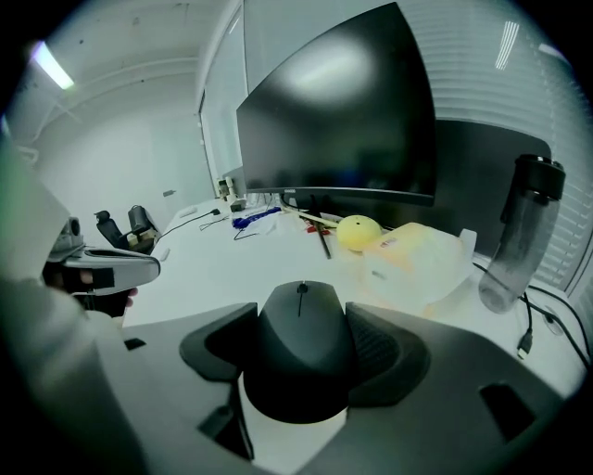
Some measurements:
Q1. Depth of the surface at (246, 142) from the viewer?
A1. 43.7 cm.

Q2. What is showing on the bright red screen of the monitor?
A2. The monitor's screen isn't bright red; it's dark and looks to be off.

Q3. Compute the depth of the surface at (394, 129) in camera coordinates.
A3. 14.5 cm.

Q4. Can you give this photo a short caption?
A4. Gripper at a computer mouse on a cluttered white desk

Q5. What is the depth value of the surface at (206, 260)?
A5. 30.0 cm.

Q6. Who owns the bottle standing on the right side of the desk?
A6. I can't tell from the photo who owns the bottle.

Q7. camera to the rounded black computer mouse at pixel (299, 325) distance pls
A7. 7.2 cm.

